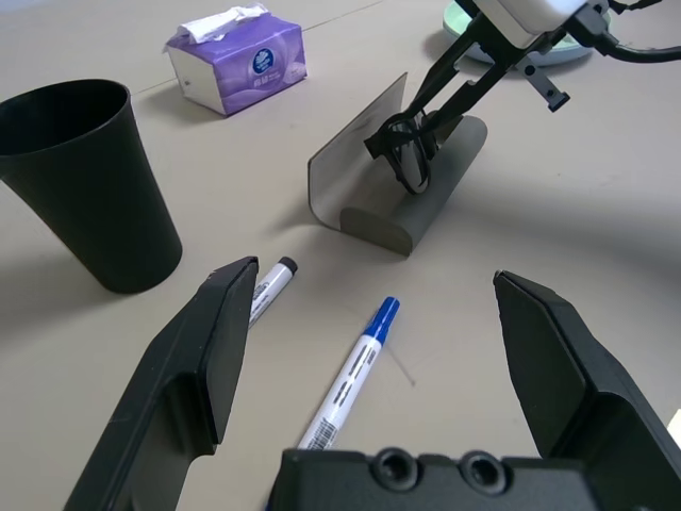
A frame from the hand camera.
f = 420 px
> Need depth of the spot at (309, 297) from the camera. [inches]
About 11.0in.
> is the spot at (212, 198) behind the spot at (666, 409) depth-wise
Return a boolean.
True
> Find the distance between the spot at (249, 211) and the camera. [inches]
About 13.6in.
